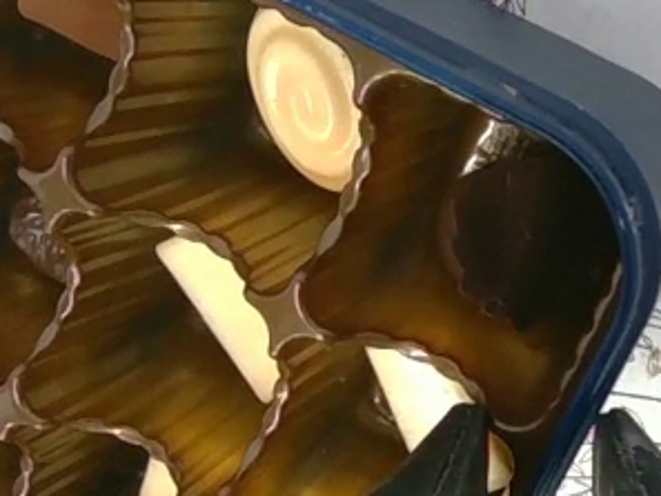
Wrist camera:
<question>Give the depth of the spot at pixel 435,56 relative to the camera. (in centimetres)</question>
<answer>Maybe 12.3 centimetres.</answer>
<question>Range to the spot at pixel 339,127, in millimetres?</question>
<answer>About 166 millimetres from the camera.</answer>
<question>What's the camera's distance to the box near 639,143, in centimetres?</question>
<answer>About 12.5 centimetres.</answer>
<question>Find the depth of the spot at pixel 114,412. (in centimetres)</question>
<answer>Around 18.6 centimetres.</answer>
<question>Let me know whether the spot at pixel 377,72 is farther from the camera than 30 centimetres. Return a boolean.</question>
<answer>False</answer>
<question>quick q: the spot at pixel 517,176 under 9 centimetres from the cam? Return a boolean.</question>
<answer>False</answer>
